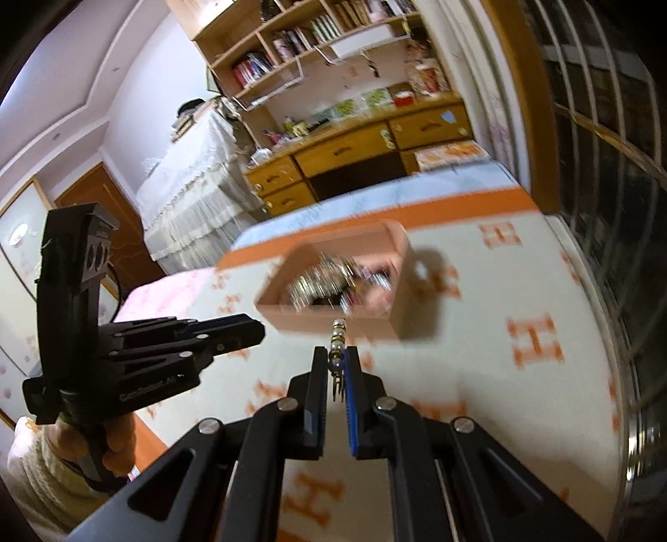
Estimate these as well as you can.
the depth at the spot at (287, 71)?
roughly 1.116 m
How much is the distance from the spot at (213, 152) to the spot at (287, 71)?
roughly 0.679 m
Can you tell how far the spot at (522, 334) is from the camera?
roughly 0.170 m
